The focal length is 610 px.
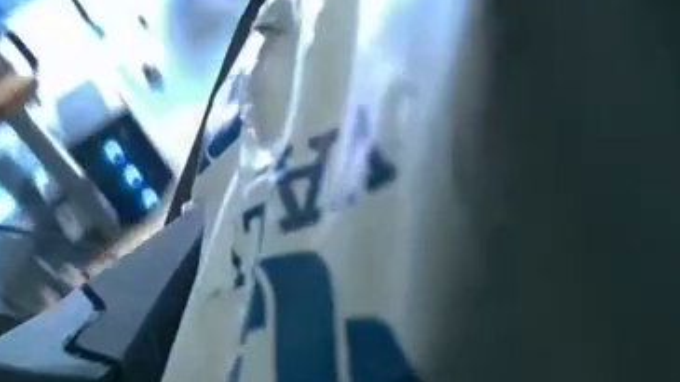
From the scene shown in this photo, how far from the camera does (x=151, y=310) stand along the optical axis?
0.07 metres

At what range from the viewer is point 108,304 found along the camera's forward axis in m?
0.07

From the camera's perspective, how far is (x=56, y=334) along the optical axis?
61mm

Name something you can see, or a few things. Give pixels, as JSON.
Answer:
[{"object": "pack", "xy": [321, 217]}]

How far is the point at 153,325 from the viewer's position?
2.69 inches

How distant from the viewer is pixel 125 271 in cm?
7.7

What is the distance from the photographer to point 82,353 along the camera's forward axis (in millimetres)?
58

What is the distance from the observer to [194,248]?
0.284 feet

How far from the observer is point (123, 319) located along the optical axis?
2.57 inches
